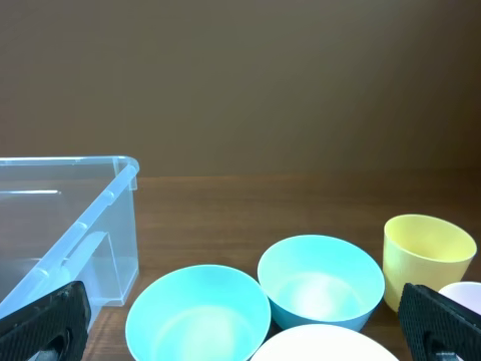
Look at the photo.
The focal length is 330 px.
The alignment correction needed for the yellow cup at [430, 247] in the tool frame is 185 mm right and 134 mm down.
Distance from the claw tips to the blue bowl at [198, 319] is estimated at 250 mm.
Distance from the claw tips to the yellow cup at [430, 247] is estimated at 308 mm.
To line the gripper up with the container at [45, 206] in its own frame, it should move 230 mm left and 104 mm down.
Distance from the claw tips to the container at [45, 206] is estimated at 347 mm.
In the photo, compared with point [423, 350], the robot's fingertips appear higher.
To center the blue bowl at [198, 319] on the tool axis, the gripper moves 54 mm left and 185 mm down.
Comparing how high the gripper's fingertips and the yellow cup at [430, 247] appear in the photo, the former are lower.
